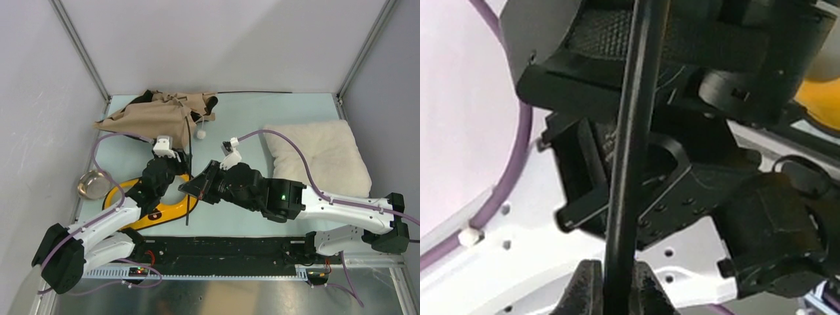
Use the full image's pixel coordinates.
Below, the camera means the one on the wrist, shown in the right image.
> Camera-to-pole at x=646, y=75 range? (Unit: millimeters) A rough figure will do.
104 millimeters.
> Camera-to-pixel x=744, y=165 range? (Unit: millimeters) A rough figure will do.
254 millimeters.
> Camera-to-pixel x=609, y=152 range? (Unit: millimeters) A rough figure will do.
265 millimeters.
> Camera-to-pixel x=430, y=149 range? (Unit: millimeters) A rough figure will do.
619 millimeters.
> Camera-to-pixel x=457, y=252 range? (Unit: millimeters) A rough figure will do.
307 millimeters.
